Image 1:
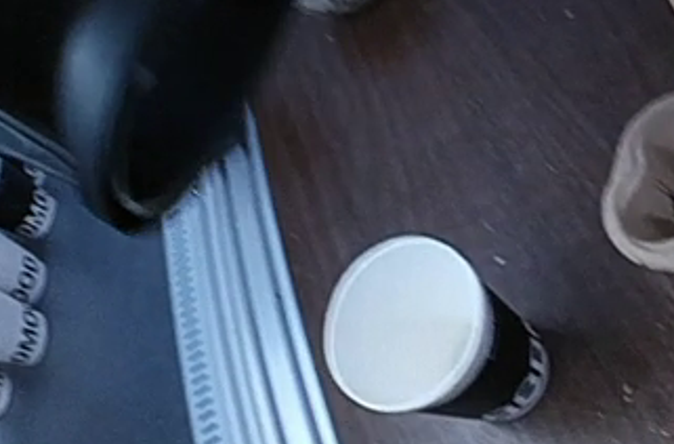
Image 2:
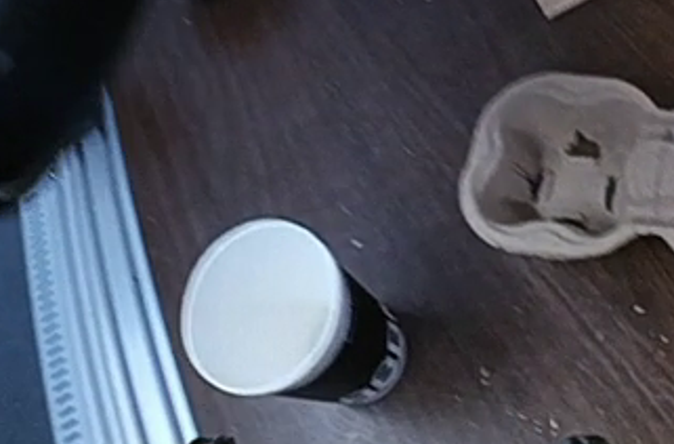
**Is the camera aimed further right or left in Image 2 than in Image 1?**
Right

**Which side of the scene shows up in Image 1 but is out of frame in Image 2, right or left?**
Left

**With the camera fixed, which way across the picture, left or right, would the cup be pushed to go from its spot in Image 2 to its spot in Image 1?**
Right

